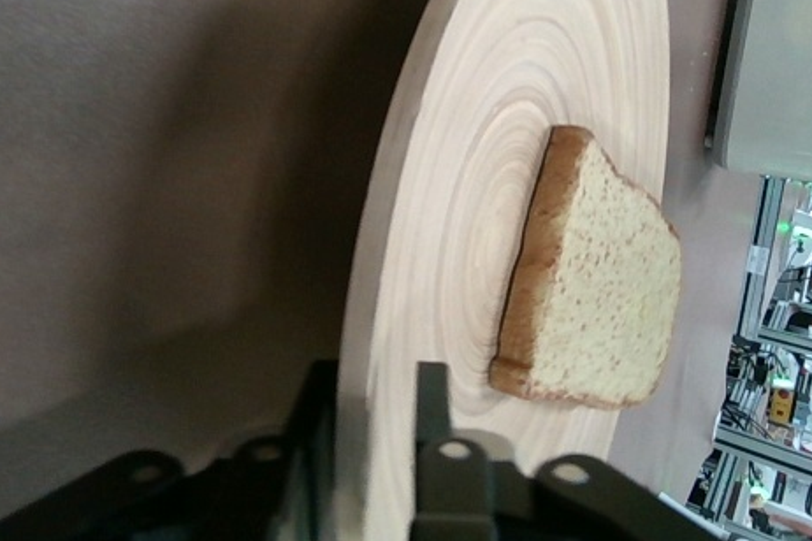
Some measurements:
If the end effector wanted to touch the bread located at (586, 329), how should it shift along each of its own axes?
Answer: right: 83 mm, down: 21 mm, forward: 139 mm
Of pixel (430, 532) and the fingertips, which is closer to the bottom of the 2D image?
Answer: pixel (430, 532)
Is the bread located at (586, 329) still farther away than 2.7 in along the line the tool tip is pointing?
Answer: yes
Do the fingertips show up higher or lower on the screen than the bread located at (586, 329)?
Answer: lower
